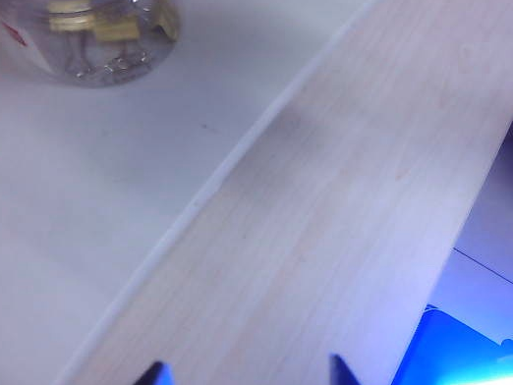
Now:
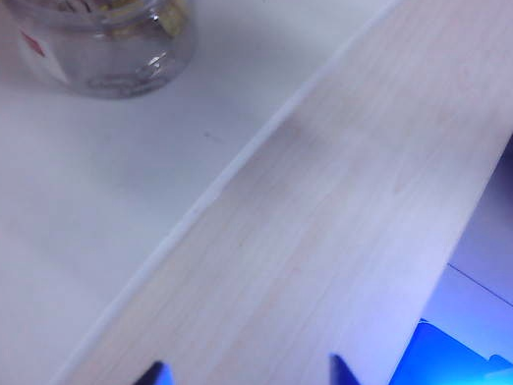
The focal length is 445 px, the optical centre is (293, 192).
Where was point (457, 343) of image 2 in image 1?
[467, 328]
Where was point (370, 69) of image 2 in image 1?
[368, 54]
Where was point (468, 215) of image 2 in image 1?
[473, 199]
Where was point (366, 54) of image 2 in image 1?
[364, 39]
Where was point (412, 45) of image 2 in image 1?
[411, 28]
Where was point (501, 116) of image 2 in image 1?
[504, 97]
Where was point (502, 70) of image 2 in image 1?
[504, 50]
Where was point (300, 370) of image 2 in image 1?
[307, 361]
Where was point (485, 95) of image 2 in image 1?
[487, 76]
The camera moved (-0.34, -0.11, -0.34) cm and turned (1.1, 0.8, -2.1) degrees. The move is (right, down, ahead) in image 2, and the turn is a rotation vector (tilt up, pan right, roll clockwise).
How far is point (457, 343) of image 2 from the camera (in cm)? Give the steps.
Match in image 1: (467, 328)
Lens distortion: small
Without the rotation = (467, 328) rotated by (-1.1, -0.8, 2.1) degrees = (456, 343)
Shift in x = 456 - 457 = -1 px, too small to triangulate
Depth: about 91.7 cm
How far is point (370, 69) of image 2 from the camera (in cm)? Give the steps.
Match in image 1: (368, 54)
Lens distortion: small
Without the rotation = (368, 54) rotated by (-1.1, -0.8, 2.1) degrees = (366, 66)
Shift in x = 366 - 370 = -4 px, too small to triangulate
Depth: about 37.7 cm
